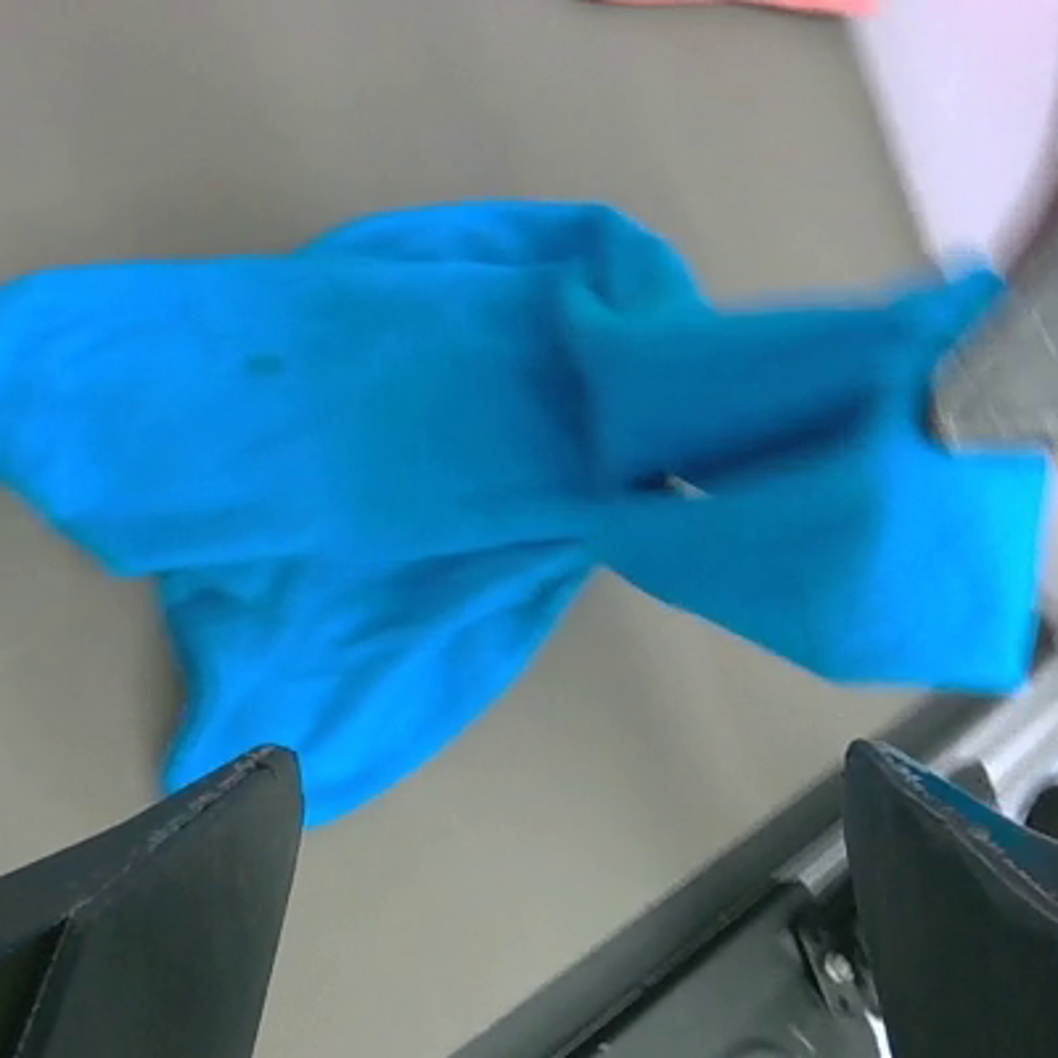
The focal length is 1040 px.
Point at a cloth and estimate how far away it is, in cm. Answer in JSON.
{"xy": [368, 448], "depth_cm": 40.3}
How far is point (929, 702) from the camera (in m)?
0.643
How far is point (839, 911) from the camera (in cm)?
55.5
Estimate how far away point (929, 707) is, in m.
0.643
